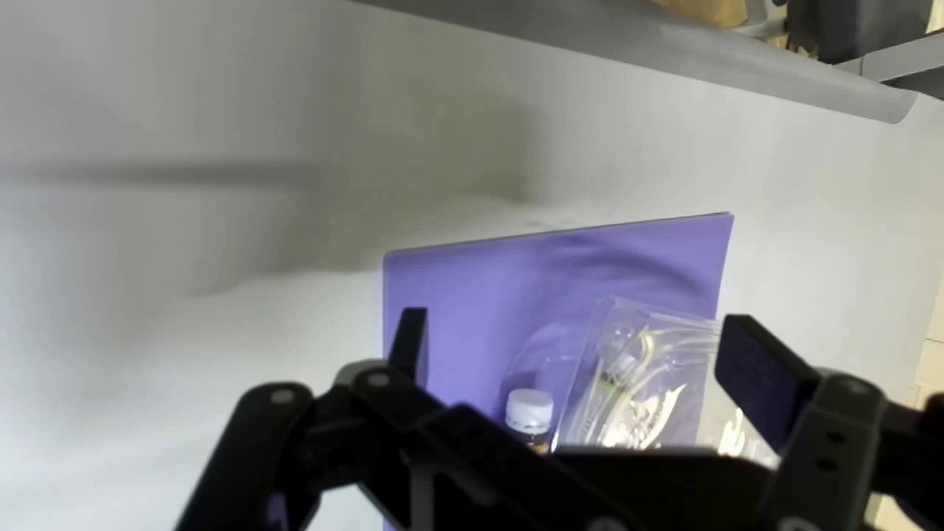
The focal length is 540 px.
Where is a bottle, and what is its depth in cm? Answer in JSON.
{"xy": [529, 410], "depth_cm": 26.2}
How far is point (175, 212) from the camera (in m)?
0.16
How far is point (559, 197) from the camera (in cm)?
26.0
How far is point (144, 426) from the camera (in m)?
0.17
